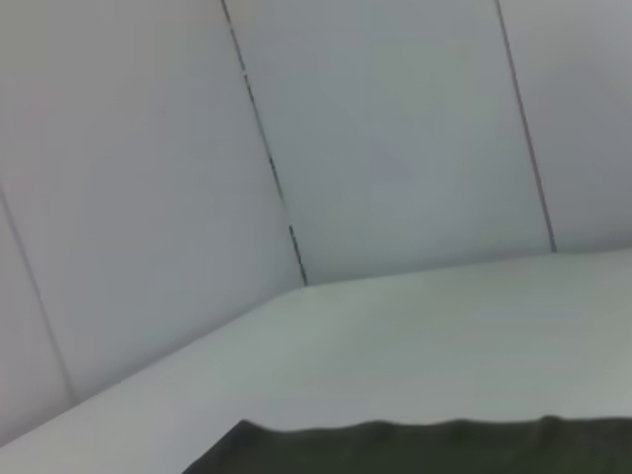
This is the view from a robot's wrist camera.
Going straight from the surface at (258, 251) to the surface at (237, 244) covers 3.6 cm.
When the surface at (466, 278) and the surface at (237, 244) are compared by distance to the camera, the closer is the surface at (466, 278).
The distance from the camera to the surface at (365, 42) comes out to 118.6 cm.
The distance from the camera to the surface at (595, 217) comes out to 106.0 cm.
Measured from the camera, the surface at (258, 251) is 132.6 cm away.
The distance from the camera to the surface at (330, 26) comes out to 121.2 cm.
